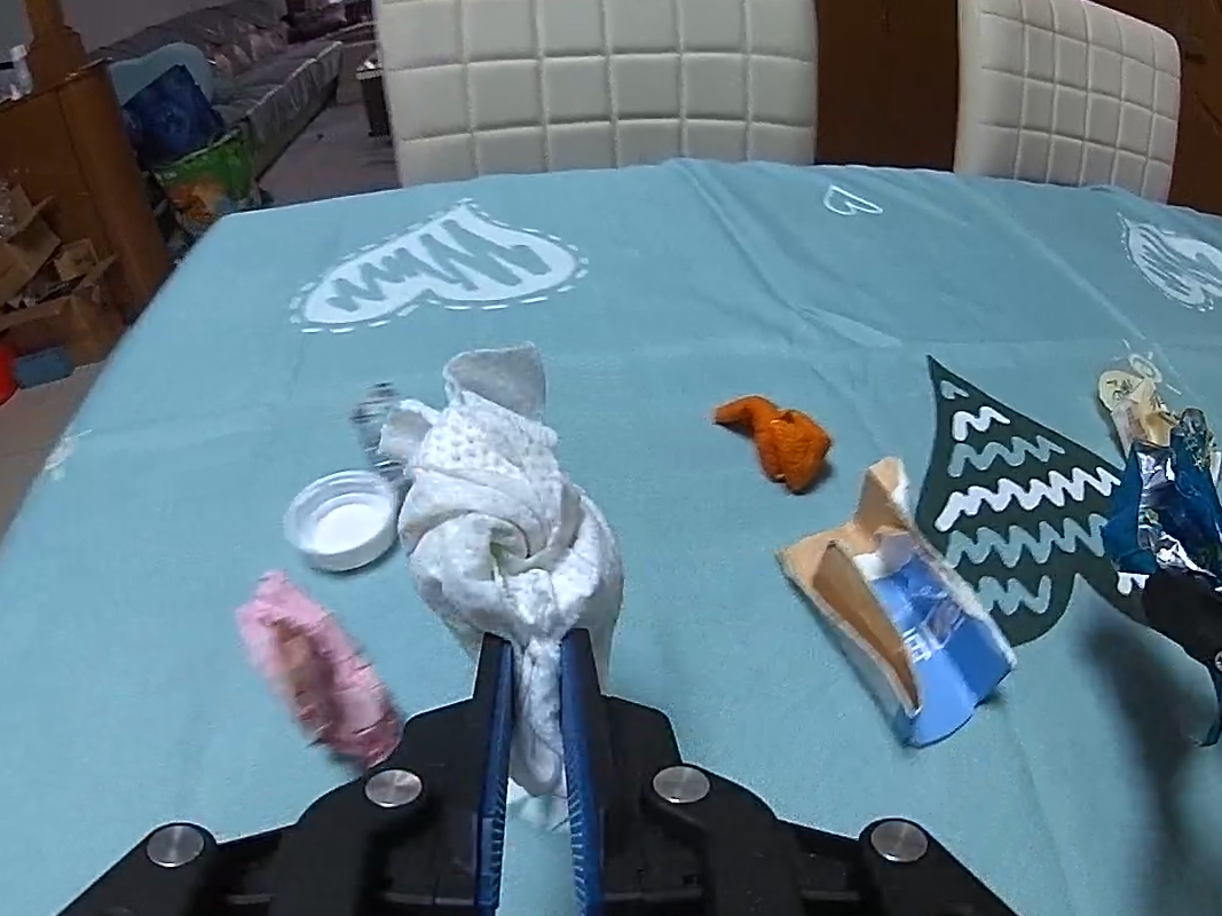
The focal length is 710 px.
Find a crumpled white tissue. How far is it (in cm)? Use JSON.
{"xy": [499, 496], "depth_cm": 12.5}
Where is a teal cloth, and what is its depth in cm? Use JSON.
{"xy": [704, 290], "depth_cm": 36.1}
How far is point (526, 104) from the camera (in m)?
0.57
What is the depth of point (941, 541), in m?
0.23
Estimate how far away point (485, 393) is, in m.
0.13
